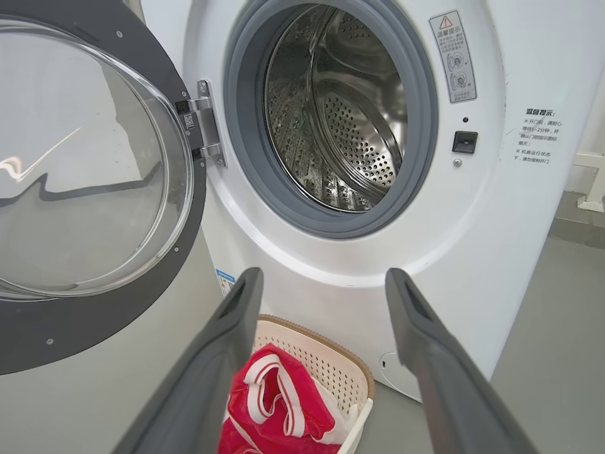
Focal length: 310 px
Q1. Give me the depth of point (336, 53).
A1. 63.2 centimeters

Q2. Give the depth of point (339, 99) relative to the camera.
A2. 69.1 centimeters

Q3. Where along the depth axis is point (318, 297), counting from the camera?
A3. 53.2 centimeters

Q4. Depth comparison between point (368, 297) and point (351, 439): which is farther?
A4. point (368, 297)

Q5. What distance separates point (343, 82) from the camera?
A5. 66.8 centimeters

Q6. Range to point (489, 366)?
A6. 38.6 centimeters

